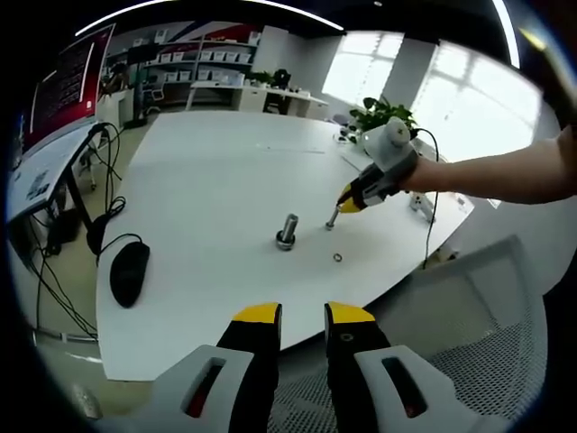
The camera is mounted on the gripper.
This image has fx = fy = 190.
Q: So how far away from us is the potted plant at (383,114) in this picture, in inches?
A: It's 36.0 in away.
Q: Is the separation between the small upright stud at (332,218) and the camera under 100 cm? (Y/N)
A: Y
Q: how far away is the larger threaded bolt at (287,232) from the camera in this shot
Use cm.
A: It's roughly 32.4 cm from the lens.
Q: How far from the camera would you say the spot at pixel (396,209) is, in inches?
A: 23.6 in from the camera.
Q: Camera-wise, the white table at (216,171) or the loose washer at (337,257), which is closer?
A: The loose washer, I think.
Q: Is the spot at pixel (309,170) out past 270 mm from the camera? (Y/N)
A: Y
